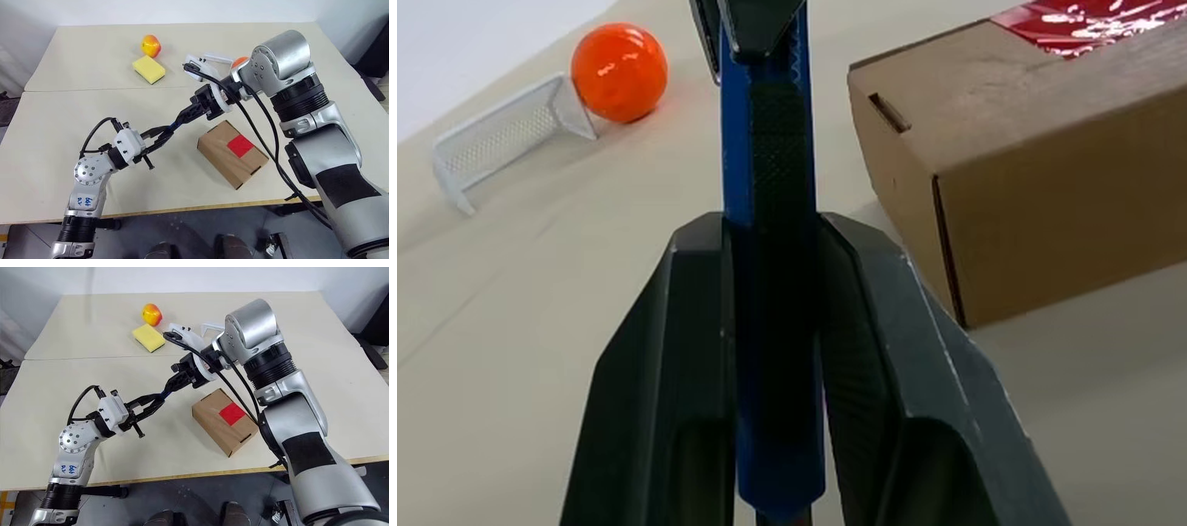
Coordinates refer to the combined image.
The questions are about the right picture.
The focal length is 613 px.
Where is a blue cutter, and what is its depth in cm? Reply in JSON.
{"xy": [764, 219], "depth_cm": 8.5}
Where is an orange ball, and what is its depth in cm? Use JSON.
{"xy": [618, 73], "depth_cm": 42.1}
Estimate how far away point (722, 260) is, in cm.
7.7
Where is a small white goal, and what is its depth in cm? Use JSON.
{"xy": [510, 139], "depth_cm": 43.4}
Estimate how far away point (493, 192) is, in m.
0.44
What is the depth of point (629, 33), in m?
0.43
